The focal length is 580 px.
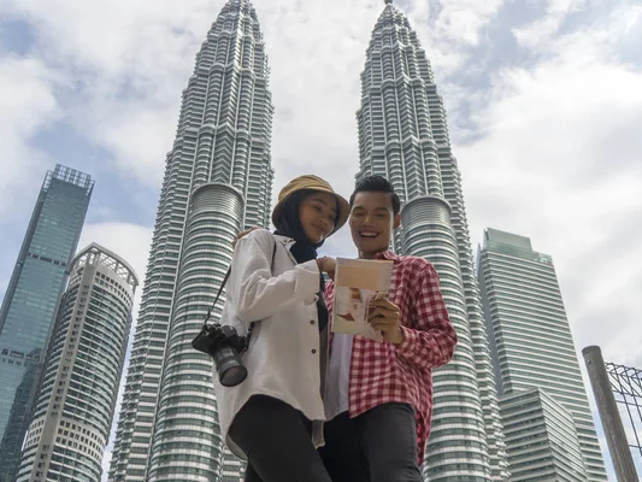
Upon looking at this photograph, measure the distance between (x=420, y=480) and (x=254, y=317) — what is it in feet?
2.92

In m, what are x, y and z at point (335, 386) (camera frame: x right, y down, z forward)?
(0.07, 0.67, 2.66)

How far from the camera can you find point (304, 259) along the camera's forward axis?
113 inches

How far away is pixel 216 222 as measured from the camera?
8011 centimetres

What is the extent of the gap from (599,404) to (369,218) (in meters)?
5.63

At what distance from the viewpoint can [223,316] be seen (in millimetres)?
2636

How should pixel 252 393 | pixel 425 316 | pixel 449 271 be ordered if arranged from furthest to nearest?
pixel 449 271
pixel 425 316
pixel 252 393

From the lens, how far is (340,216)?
3.04 metres

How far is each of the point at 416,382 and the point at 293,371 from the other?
628mm

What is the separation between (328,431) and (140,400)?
76.4m

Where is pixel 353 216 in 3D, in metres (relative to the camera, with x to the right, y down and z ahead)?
(0.17, -0.13, 3.10)

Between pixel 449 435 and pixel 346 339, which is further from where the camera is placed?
pixel 449 435

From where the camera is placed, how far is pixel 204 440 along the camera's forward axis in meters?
65.1

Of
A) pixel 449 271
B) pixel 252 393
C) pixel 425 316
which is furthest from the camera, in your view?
pixel 449 271

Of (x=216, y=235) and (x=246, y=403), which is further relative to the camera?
(x=216, y=235)

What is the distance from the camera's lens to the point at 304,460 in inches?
83.2

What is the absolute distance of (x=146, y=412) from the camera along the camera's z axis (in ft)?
237

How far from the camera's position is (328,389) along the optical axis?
2.67 meters

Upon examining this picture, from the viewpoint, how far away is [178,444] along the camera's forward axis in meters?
64.1

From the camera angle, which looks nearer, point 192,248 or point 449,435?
point 449,435

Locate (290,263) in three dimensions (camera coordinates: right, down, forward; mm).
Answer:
(-140, 104, 2711)

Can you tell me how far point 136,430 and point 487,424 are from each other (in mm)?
43333

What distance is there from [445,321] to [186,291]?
75.3 metres
